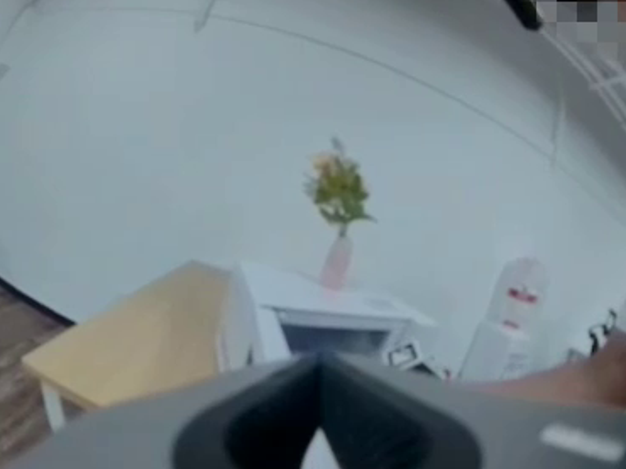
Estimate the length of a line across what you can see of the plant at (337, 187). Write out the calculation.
Real size ≈ 17.5 cm
Opposite edges: (316, 156), (359, 219)
Size in pixels = √((359 − 316)² + (219 − 156)²) = 76 px
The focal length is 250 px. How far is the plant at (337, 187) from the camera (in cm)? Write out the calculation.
Depth = focal length × real size ÷ size in pixels = 250 × 17.5 ÷ 76 = 57.6 cm
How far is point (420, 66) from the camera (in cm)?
134.4
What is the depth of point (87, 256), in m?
1.19
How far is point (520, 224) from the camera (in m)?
1.48
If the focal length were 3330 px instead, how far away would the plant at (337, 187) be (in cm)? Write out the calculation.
Depth = focal length × real size ÷ size in pixels = 3330 × 17.5 ÷ 76 = 766.8 cm
